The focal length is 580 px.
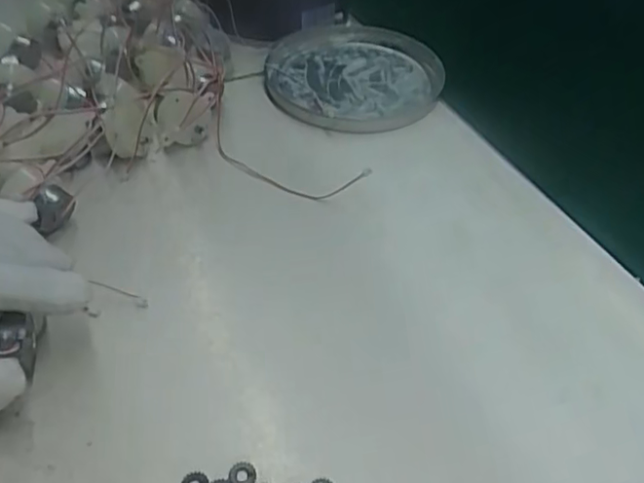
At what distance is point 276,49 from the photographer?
0.452 meters

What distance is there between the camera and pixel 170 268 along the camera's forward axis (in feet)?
1.010

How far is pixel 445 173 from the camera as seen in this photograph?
0.360m

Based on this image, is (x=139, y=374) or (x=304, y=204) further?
(x=304, y=204)

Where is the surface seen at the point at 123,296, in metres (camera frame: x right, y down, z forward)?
(-0.096, 0.027, 0.282)

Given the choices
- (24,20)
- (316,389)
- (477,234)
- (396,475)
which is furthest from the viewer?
(24,20)

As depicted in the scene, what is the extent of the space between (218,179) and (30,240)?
120mm

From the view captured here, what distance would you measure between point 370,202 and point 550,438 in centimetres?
15.2

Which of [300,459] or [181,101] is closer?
[300,459]

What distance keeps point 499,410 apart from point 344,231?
0.402ft

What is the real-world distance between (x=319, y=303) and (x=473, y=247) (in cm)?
9.5

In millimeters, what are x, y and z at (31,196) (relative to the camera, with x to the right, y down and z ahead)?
(-149, -23, 299)

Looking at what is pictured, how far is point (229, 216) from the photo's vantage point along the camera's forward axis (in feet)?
1.100

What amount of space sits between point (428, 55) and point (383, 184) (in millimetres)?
175

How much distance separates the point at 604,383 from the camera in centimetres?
26.8

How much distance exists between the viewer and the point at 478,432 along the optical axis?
249 millimetres

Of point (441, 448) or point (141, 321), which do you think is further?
point (141, 321)

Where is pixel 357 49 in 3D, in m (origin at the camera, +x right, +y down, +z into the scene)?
(0.029, -0.157, 0.474)

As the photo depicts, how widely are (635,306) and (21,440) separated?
0.963 feet

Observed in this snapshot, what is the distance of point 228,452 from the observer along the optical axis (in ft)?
0.769

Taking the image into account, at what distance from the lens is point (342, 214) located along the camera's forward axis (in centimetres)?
33.1

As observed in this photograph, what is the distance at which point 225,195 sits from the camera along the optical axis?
0.349m

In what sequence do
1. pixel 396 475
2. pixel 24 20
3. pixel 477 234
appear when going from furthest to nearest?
pixel 24 20 > pixel 477 234 > pixel 396 475
